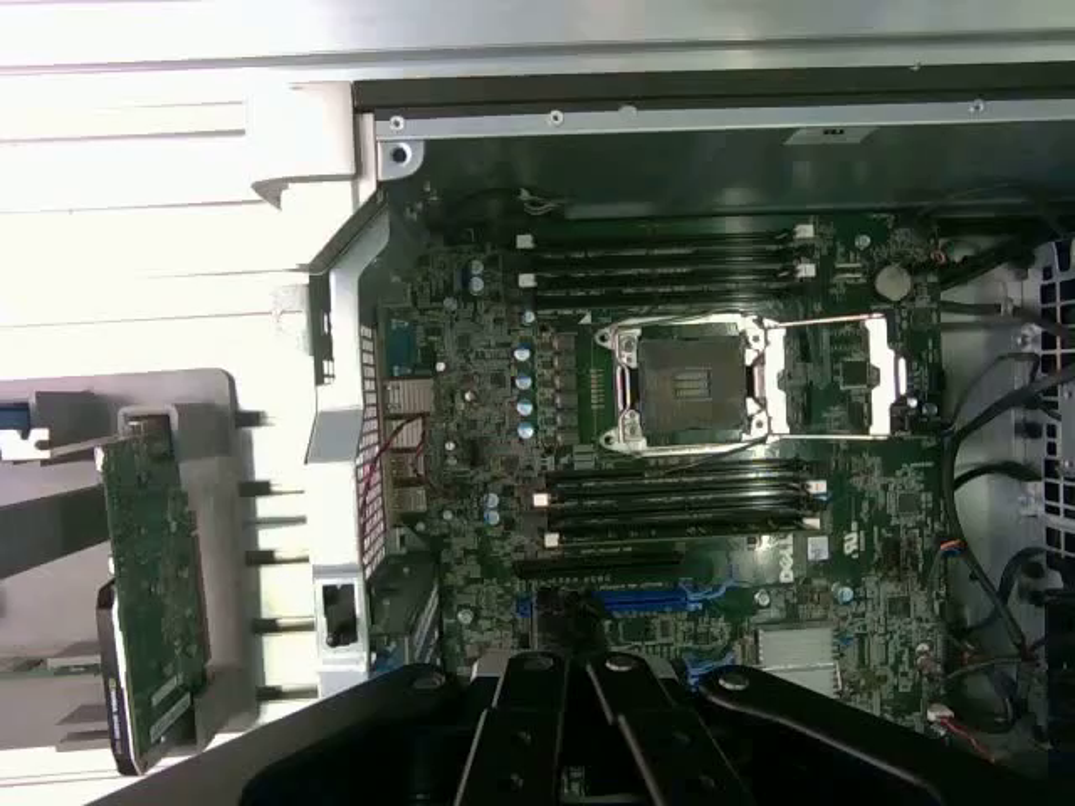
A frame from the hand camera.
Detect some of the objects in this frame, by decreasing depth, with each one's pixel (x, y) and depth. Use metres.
- black cable: [1015, 471], 0.378 m
- green motherboard: [699, 445], 0.361 m
- black cable: [1060, 331], 0.360 m
- black RAM slot: [541, 568], 0.360 m
- green motherboard: [152, 613], 0.312 m

